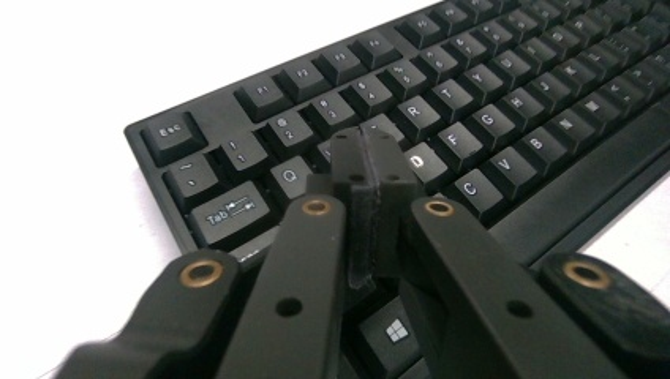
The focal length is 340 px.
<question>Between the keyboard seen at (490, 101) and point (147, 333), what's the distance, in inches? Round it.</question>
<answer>roughly 6 in</answer>
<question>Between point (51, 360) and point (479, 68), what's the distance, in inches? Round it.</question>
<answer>roughly 7 in</answer>
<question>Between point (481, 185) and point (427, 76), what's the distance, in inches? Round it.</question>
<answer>roughly 2 in</answer>
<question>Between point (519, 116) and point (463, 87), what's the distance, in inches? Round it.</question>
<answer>roughly 1 in</answer>
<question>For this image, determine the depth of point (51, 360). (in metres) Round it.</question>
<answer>I'd say 0.10 m.</answer>
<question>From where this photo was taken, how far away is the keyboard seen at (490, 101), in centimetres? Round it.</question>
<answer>I'd say 15 cm.</answer>
